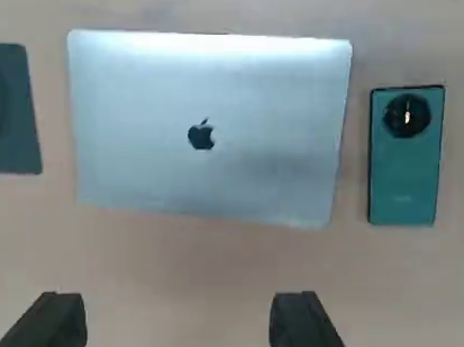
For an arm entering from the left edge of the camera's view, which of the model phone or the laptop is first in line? the laptop
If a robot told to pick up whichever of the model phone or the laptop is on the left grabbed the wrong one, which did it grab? the model phone
